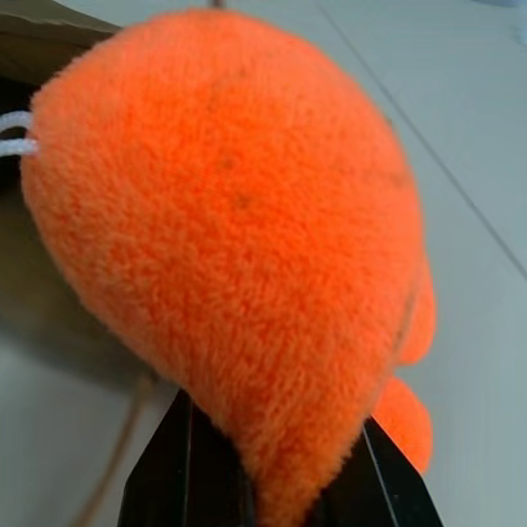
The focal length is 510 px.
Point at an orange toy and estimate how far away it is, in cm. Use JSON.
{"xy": [219, 190], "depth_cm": 6.5}
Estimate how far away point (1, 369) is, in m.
0.163
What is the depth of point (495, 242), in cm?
27.7
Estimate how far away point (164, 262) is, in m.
0.065
